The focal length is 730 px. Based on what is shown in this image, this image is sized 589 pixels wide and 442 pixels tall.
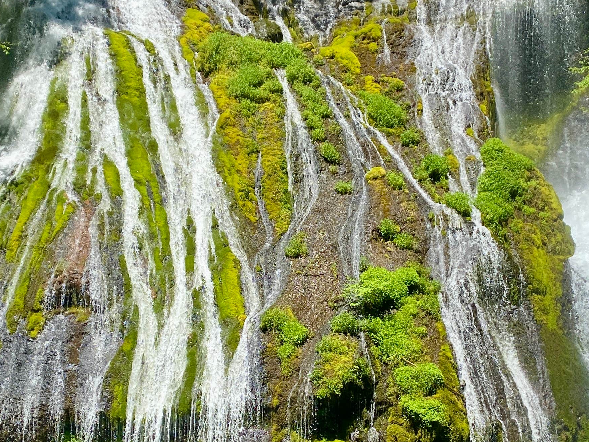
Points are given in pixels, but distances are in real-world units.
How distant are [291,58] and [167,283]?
21.3 ft

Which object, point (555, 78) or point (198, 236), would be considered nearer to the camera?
point (198, 236)

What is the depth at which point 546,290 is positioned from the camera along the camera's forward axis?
12820 millimetres

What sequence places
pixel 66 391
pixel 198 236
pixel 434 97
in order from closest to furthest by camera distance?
pixel 66 391 < pixel 198 236 < pixel 434 97

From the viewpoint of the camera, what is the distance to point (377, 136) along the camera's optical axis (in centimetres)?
1471

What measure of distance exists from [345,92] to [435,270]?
17.0ft

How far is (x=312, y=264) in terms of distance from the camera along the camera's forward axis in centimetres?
1174

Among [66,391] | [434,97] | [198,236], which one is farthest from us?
[434,97]

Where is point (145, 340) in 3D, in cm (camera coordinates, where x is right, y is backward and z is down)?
(-215, -1047, 175)

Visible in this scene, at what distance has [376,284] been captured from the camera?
10.9 meters

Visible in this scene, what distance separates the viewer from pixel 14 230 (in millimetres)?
11573

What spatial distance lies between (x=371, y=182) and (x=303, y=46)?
622cm

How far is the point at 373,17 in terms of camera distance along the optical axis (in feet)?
61.8

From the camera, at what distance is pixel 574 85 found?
1790cm

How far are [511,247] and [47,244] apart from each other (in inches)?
311

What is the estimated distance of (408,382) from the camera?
985 centimetres

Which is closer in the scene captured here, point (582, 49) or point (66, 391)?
point (66, 391)

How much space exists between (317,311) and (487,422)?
3.02m

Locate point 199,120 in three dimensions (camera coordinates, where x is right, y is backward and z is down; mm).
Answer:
(-1851, -14354, -1932)

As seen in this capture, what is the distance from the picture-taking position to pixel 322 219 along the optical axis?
12.6 m

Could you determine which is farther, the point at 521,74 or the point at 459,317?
the point at 521,74

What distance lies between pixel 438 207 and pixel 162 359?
224 inches

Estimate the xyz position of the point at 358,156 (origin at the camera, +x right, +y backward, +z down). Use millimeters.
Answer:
(1213, -13873, -1188)
